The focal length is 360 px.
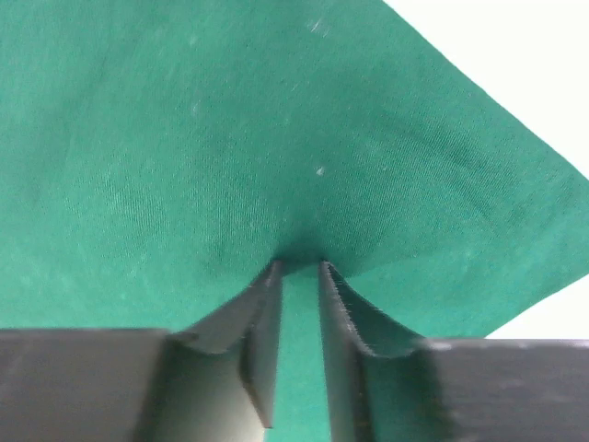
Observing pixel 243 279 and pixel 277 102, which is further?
pixel 243 279

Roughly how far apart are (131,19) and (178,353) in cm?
10.2

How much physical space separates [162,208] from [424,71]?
0.101 metres

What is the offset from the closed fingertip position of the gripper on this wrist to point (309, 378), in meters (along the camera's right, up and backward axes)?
(0.005, -0.059, -0.034)

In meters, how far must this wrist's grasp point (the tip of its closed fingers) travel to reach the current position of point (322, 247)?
0.015

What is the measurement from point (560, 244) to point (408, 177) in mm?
74

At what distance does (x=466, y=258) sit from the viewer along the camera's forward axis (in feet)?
0.488

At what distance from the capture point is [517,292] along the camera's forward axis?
0.162m

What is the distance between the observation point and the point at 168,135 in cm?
11.9

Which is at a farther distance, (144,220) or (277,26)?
(144,220)

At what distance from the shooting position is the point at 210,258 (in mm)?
146

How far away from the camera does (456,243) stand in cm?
14.4

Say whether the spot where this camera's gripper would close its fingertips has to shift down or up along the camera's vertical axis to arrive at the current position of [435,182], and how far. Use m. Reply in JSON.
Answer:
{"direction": "up", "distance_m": 0.034}

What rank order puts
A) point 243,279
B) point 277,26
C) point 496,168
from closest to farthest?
point 277,26 < point 496,168 < point 243,279

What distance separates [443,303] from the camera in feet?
0.533

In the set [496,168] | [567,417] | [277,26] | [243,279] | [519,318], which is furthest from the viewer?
[519,318]

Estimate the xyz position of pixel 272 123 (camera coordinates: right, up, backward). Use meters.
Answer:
(-0.009, 0.033, -0.117)

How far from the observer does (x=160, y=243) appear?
0.466ft

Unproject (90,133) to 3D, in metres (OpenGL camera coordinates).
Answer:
(-0.070, 0.031, -0.119)

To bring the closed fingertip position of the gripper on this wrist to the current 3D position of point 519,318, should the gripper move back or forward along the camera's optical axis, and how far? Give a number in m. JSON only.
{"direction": "forward", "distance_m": 0.024}

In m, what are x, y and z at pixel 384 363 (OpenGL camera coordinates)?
(0.012, -0.019, -0.051)

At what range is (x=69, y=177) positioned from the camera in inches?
4.98

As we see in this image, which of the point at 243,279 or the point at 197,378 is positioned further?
the point at 243,279

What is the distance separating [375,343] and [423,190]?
7.6 centimetres

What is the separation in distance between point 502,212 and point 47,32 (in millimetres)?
162

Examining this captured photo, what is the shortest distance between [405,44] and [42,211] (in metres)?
0.139

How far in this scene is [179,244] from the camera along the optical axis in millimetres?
142
